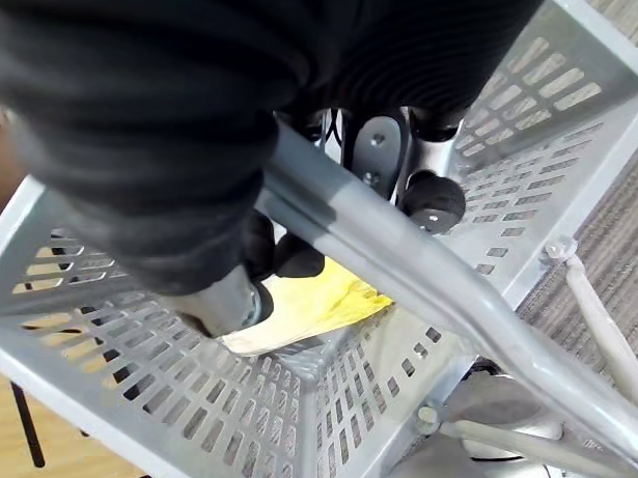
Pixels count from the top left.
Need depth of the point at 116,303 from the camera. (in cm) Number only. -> 26.0
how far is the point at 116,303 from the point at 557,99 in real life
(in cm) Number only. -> 37.1
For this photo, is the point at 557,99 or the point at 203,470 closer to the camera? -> point at 203,470
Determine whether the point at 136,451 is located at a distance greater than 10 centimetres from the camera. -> Yes
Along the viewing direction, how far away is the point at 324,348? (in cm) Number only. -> 36.8
